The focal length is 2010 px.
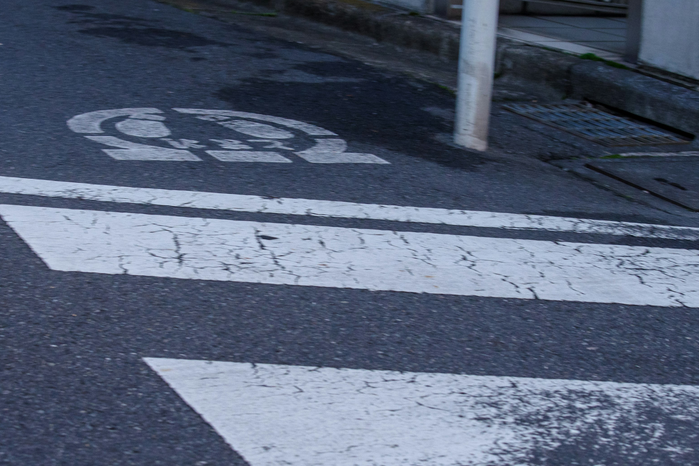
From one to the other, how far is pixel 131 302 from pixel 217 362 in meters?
0.76

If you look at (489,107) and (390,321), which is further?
(489,107)

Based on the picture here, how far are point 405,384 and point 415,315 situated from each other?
1.01 metres

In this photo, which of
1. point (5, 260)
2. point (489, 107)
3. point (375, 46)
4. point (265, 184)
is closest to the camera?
point (5, 260)

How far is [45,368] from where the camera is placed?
18.4 feet

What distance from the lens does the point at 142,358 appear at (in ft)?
19.1

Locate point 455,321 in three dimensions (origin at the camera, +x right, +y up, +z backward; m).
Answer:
(0.36, -0.30, -6.78)

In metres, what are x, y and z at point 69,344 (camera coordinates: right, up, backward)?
(-0.82, -0.33, -5.92)

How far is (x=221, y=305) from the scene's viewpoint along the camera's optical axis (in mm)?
6645

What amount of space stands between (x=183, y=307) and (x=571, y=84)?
342 inches

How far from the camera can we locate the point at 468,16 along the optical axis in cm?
1160

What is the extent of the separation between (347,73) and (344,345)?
880 centimetres

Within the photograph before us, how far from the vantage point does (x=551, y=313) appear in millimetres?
7095

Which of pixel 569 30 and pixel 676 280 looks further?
pixel 569 30

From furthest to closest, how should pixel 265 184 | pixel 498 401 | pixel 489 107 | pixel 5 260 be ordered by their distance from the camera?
pixel 489 107, pixel 265 184, pixel 5 260, pixel 498 401

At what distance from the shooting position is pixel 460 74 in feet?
38.8

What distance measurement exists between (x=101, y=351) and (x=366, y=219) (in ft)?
9.81

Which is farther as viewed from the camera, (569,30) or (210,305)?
(569,30)

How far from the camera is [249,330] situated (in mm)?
6339

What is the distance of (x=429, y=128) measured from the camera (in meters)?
12.4

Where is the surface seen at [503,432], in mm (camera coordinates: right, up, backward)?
(409, -530, -5362)

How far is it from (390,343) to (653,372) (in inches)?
32.5

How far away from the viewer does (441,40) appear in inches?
661
